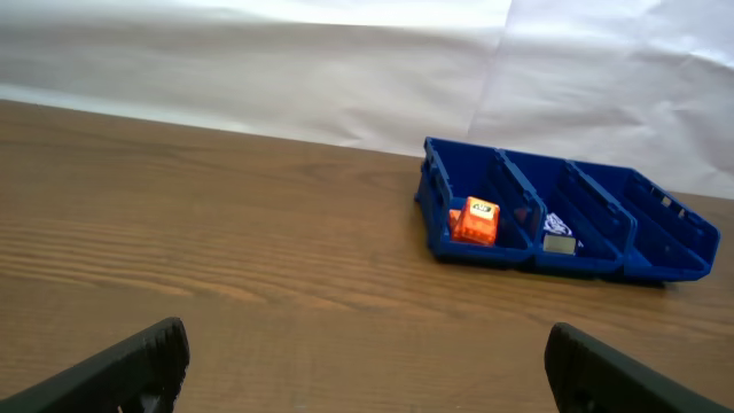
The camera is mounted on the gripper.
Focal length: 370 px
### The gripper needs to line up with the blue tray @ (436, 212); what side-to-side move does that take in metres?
right: 0.065

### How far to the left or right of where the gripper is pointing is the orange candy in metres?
right: 0.106

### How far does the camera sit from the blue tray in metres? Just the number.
0.403

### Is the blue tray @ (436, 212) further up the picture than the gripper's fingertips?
yes

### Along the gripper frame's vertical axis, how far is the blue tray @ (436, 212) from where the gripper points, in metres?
down: 0.111

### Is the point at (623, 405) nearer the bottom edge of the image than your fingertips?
yes

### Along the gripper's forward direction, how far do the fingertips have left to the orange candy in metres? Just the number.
0.282

